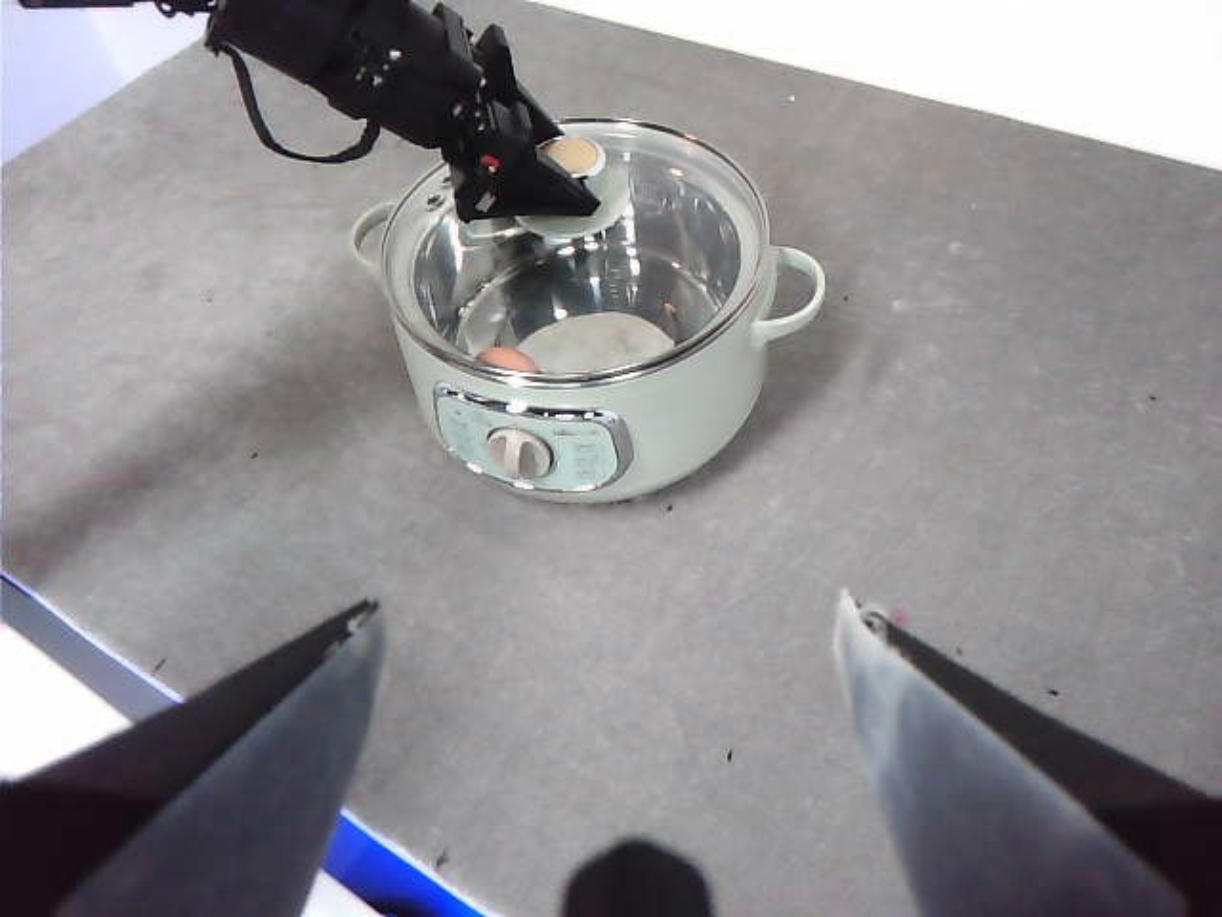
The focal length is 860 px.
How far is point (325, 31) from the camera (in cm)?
39.8
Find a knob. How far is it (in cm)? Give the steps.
Position in the image: (520, 449)
Edges: (491, 453), (550, 453)
Size in pixels = 550 - 491 = 59 px
Physical size ≈ 3.6 cm
Distance = focal length · physical size / size in pixels = 860 · 3.6 / 59 = 52.5 cm
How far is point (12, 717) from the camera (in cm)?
51.6
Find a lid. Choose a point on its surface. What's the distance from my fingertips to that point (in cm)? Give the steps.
Where the fingertips would meet: at (625, 622), depth ≈ 13.4 cm
Lid: at (608, 295), depth ≈ 63.9 cm
Forward = object depth - fingertip depth = 63.9 - 13.4 = 50.5 cm
Right of the fingertips ≈ -1.3 cm
Down from the fingertips ≈ -14.6 cm
Straight-line distance = √(forward² + right² + down²) = √(50.5² + (-1.3)² + (-14.6)²) = 52.6 cm
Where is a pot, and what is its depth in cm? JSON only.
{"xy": [583, 323], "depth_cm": 64.5}
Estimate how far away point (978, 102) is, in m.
0.798
